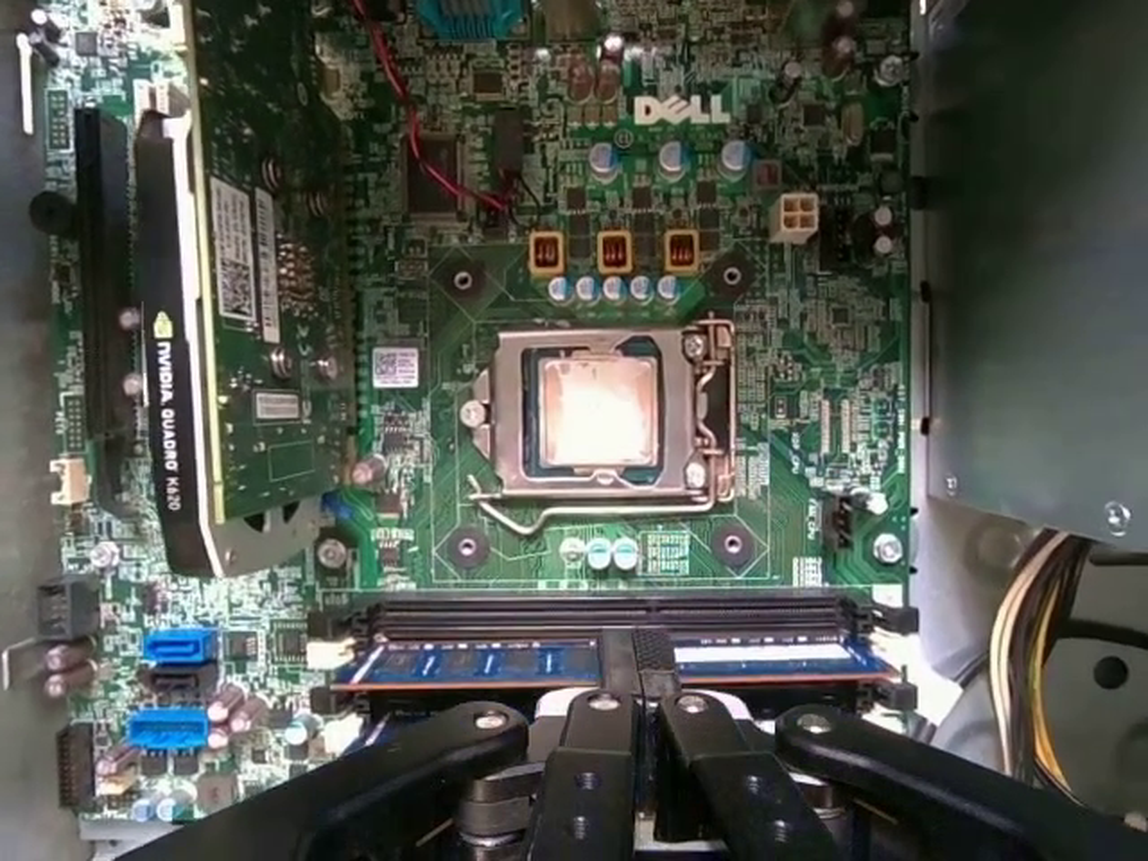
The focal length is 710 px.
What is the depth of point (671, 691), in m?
0.133
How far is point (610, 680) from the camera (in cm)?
13.7
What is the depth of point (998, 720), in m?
0.207
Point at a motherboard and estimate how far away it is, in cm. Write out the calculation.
Position in the image: (492, 296)
Edges: (58, 410), (906, 410)
Size in the image = 906 - 58 = 848 px
True size ≈ 24.2 cm
Distance from the camera = focal length * true size / size in the image = 710 * 24.2 / 848 = 20.3 cm
